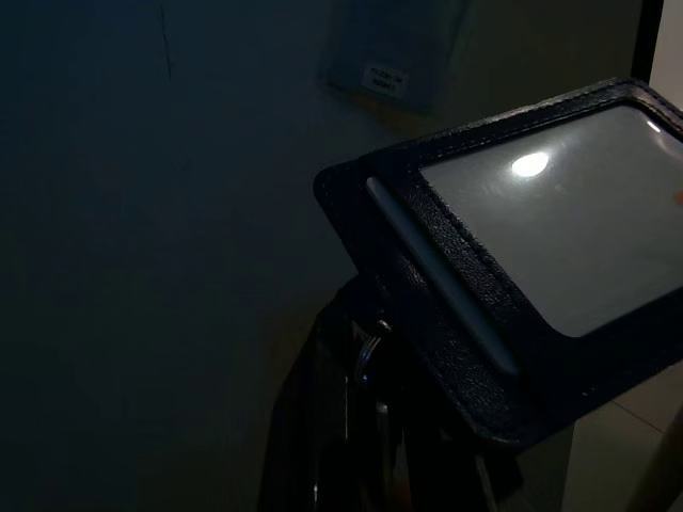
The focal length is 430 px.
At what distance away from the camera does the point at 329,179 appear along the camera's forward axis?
96 millimetres

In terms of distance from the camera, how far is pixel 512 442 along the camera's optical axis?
67mm

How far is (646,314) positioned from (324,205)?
67mm

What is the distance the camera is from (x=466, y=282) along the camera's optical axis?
0.266ft

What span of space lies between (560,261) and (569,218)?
1.3 cm

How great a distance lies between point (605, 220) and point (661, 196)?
0.70 inches

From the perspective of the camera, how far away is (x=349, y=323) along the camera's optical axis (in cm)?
8.7

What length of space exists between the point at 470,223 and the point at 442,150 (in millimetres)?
22

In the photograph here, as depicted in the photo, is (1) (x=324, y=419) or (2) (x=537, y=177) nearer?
(1) (x=324, y=419)

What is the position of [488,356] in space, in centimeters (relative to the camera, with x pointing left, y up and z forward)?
(-2.5, -1.7, 7.5)

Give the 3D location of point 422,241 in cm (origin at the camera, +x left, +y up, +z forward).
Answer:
(-1.5, 0.4, 8.8)

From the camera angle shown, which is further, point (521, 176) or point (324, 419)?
point (521, 176)

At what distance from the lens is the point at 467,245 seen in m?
0.088

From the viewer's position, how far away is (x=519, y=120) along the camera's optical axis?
0.363ft

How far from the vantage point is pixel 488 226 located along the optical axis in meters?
0.092

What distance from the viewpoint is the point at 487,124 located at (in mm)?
109

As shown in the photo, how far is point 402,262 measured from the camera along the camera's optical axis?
0.281 feet

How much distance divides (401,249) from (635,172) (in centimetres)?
6.5

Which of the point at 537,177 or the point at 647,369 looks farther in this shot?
the point at 537,177

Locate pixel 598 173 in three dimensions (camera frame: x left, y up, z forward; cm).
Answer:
(-6.1, 2.1, 10.4)
